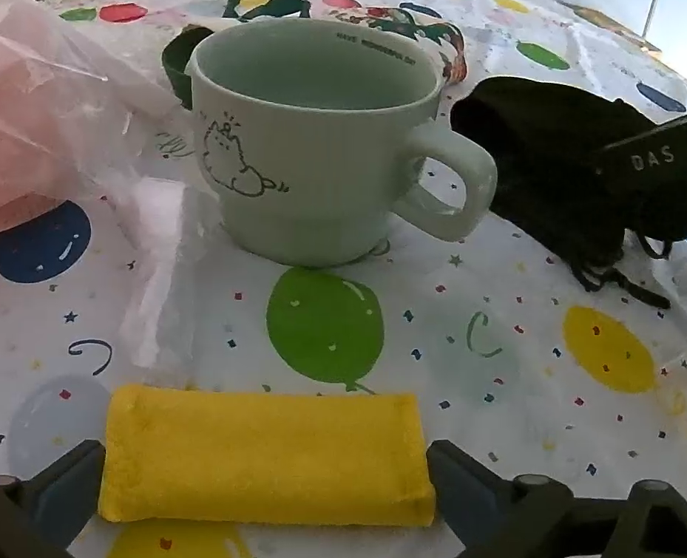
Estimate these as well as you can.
which one is more distant the black cloth at pixel (554,149) or the balloon tablecloth at pixel (421,341)
Reply in plain English. Between the black cloth at pixel (554,149) and the balloon tablecloth at pixel (421,341), the more distant from the lens is the black cloth.
How far is the yellow pouch at pixel (265,456) from where the picture was taken? Round it. Reply in plain English. The camera sees the yellow pouch at pixel (265,456) at a depth of 14 cm.
At what distance from the camera does the pale green mug at pixel (317,149) appear? Round it. Reply in plain English. The estimated depth of the pale green mug at pixel (317,149) from the camera is 16 cm.
Answer this for the image: pixel (527,30) closer to the camera than pixel (447,502)? Return a boolean. false
